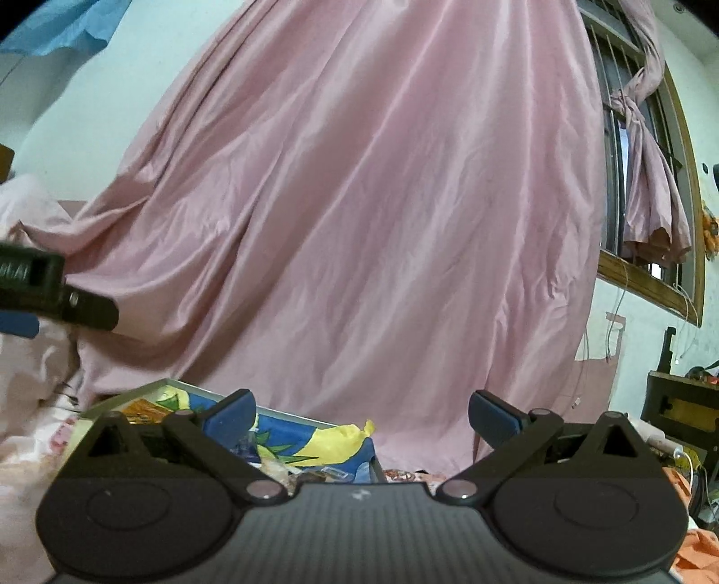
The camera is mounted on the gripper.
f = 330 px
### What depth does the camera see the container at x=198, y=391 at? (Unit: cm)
About 48.9 cm.

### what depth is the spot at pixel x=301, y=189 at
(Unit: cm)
Maybe 54.7 cm.

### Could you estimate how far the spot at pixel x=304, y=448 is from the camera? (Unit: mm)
Looks like 463 mm.

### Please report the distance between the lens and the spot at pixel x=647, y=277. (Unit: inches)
The camera is 29.3 in from the spot at pixel x=647, y=277.

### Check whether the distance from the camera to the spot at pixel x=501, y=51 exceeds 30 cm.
Yes.

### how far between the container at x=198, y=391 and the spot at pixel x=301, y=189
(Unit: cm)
My estimate is 38.5 cm.

